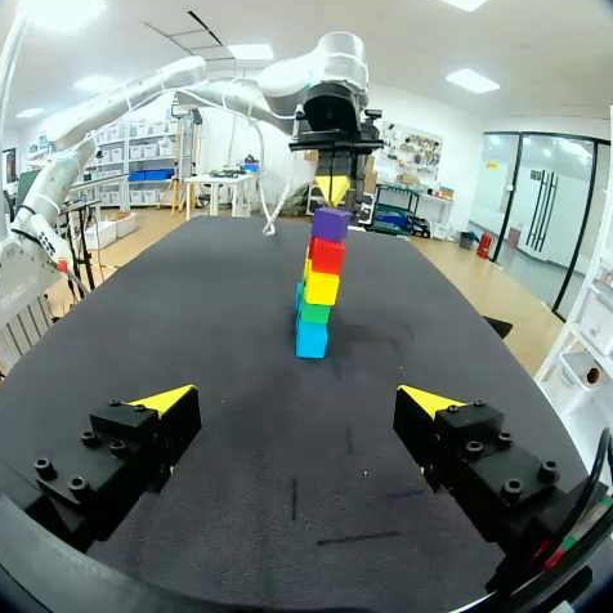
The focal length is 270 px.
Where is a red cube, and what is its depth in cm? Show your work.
Position in the image: (326, 253)
Edge pixels: (310, 253), (343, 258)
Size in pixels = √((343 − 310)² + (258 − 253)²) = 33 px
Physical size ≈ 3.4 cm
Depth = focal length × physical size / size in pixels = 270 × 3.4 / 33 = 27.8 cm
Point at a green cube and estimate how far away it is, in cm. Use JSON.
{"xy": [314, 313], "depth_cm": 28.8}
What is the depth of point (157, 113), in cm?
331.3
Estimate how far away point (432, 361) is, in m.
0.31
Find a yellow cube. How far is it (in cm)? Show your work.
Position in the image: (322, 285)
Edge pixels: (319, 305), (324, 273)
Size in pixels = √((324 − 319)² + (305 − 273)²) = 32 px
Physical size ≈ 3.3 cm
Depth = focal length × physical size / size in pixels = 270 × 3.3 / 32 = 27.8 cm
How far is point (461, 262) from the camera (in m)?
3.39
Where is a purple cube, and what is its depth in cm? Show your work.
Position in the image: (331, 220)
Edge pixels: (314, 220), (346, 228)
Size in pixels = √((346 − 314)² + (228 − 220)²) = 33 px
Physical size ≈ 3.4 cm
Depth = focal length × physical size / size in pixels = 270 × 3.4 / 33 = 27.8 cm
